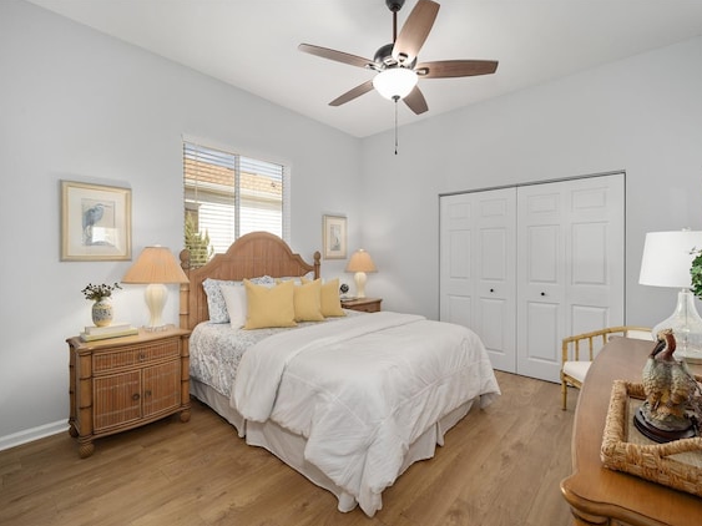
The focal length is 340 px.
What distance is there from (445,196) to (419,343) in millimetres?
2453

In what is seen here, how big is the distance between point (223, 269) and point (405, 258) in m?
2.30

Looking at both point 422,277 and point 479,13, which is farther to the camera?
point 422,277

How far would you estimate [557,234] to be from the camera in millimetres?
3337

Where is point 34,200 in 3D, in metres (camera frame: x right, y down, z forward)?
(-2.20, -0.44, 2.53)

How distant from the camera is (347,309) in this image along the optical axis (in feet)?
13.0

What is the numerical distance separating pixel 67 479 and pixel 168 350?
86 centimetres

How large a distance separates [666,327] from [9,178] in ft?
12.9

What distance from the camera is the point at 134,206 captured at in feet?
9.79

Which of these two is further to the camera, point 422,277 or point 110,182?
point 422,277

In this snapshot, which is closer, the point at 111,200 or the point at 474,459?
the point at 474,459

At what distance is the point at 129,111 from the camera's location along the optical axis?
294 cm

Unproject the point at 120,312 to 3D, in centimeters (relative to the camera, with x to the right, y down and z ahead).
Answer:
(-186, 40, 290)

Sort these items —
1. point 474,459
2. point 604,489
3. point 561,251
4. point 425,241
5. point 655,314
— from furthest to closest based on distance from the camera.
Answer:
point 425,241
point 561,251
point 655,314
point 474,459
point 604,489

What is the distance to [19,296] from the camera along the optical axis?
2.49 m

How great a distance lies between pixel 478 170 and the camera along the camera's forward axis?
3881 millimetres

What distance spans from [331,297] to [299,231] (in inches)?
44.8

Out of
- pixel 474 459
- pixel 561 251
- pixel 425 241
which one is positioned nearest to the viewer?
pixel 474 459

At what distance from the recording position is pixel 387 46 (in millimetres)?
2253

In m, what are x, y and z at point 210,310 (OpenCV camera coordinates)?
(-1.27, 0.44, 3.21)

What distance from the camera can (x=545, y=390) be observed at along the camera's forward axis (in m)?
3.18

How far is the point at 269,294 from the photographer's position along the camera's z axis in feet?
9.89

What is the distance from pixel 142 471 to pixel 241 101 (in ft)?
11.0
